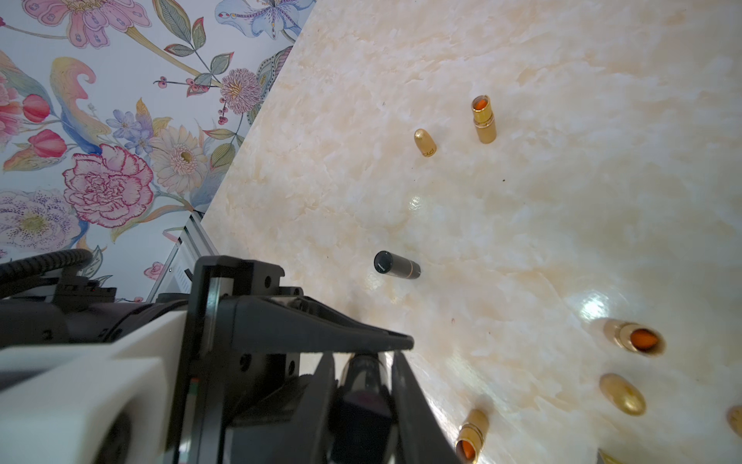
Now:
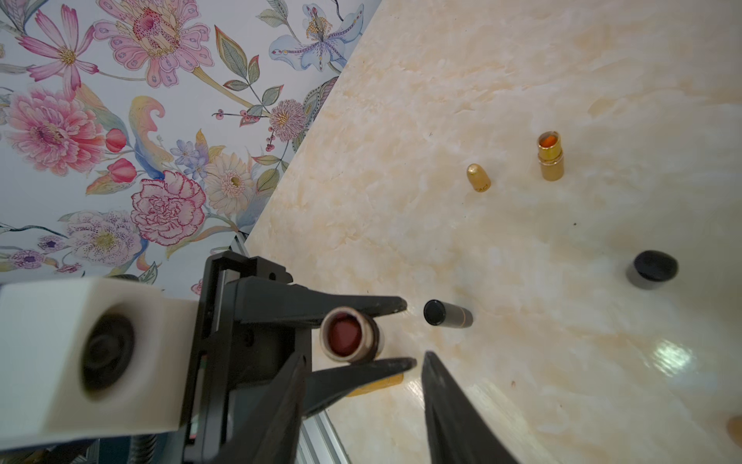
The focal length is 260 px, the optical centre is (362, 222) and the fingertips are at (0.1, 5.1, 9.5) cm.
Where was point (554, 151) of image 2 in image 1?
[486, 114]
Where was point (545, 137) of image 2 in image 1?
[478, 101]
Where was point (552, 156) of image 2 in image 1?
[484, 118]
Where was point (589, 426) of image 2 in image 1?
[510, 345]
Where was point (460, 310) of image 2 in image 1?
[408, 262]
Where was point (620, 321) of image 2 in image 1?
[535, 258]
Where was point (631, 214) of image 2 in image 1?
[546, 169]
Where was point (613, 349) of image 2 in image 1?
[530, 281]
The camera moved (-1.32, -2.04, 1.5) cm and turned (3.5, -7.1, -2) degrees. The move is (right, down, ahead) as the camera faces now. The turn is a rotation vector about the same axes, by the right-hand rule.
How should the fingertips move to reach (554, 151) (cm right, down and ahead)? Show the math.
In image 1: (486, 114)
Lens distortion: small
Without the rotation = (486, 114) rotated by (-3.5, 7.1, 2) degrees = (528, 130)
Shift in x = 528 - 554 = -26 px
Pixels from centre = 528 - 362 = 166 px
Depth = (focal length * move right - pixels from centre * move ahead) / shift = (260 * (-1.32) - 166 * 1.5) / (-26) = (-343.2 - 249) / (-26) = -592.2 / (-26) = 22.8 cm
Right of the camera ~ 16.9 cm
Down from the camera ~ -5.8 cm
From the fingertips = (right, down, depth) - fingertips = (16.9, -5.8, 22.8) - (0.1, 5.1, 9.5) = (16.8, -10.9, 13.3) cm
If I closed now, would that point be between the fingertips? no
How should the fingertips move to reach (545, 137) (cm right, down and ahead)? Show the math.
In image 1: (478, 101)
Lens distortion: small
Without the rotation = (478, 101) rotated by (-3.5, 7.1, 2) degrees = (519, 117)
Shift in x = 519 - 545 = -26 px
Pixels from centre = 519 - 362 = 157 px
Depth = (focal length * move right - pixels from centre * move ahead) / shift = (260 * (-1.32) - 157 * 1.5) / (-26) = (-343.2 - 235.5) / (-26) = -578.7 / (-26) = 22.3 cm
Right of the camera ~ 15.8 cm
Down from the camera ~ -6.8 cm
From the fingertips = (right, down, depth) - fingertips = (15.8, -6.8, 22.3) - (0.1, 5.1, 9.5) = (15.7, -11.9, 12.8) cm
If I closed now, would that point be between the fingertips? no
